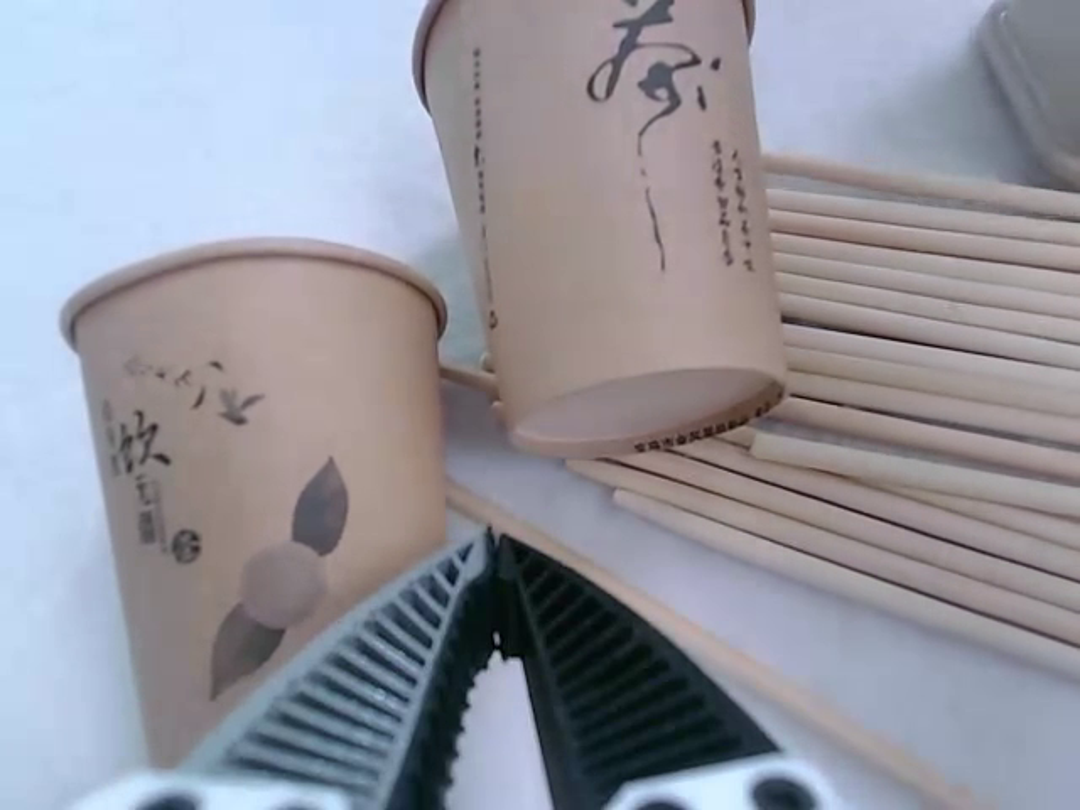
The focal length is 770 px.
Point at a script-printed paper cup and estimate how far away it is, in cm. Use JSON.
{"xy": [625, 220], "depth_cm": 11.8}
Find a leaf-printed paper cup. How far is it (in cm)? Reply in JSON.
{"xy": [255, 490], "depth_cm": 12.7}
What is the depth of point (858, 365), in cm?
16.1
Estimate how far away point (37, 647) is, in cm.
17.3
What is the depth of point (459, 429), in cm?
17.3
